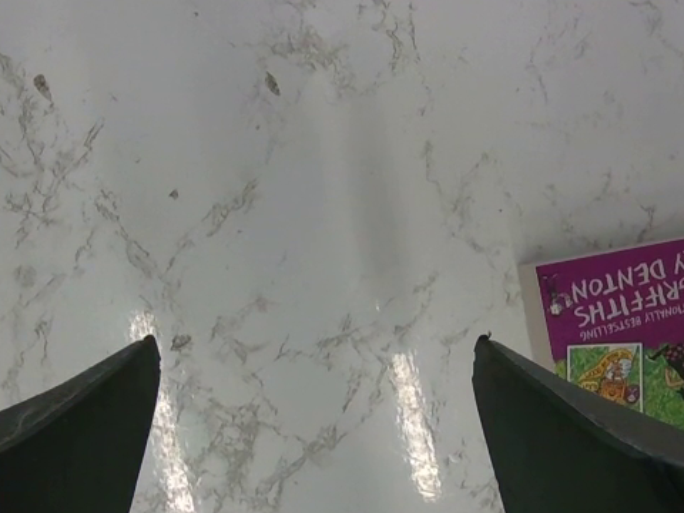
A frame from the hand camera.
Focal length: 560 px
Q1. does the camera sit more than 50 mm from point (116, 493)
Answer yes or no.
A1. Yes

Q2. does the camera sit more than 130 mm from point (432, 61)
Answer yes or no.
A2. Yes

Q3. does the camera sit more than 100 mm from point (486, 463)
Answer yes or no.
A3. Yes

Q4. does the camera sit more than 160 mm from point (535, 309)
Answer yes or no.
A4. Yes

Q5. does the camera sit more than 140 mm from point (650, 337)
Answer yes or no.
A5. Yes

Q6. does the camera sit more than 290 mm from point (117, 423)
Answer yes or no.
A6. No

